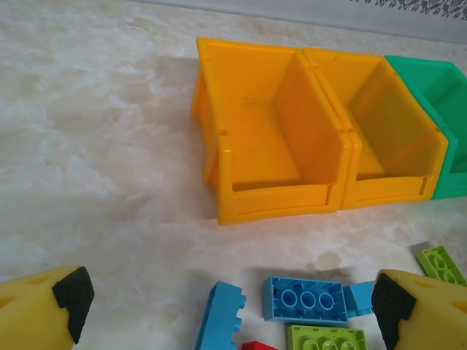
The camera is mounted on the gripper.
- Is the gripper situated to the left of the blue lego near <297, 302>? True or false?
= true
- If the gripper travels 23 cm the way it's pointing, do its fingertips stop short of the point level with the blue lego near <297, 302>? True or false?
= false
- To avoid the lime green lego near <302, 337>, does the gripper go right or left?
= left
- To place the blue brick near <357, 294> at the horizontal centre of the image, should we move it left or right?
= left
- Moving forward 3 cm, would the gripper's fingertips stop short of the lime green lego near <302, 337>? True or false?
= true
- In the image, which vertical direction moves the gripper toward the lime green lego near <302, 337>?
= down
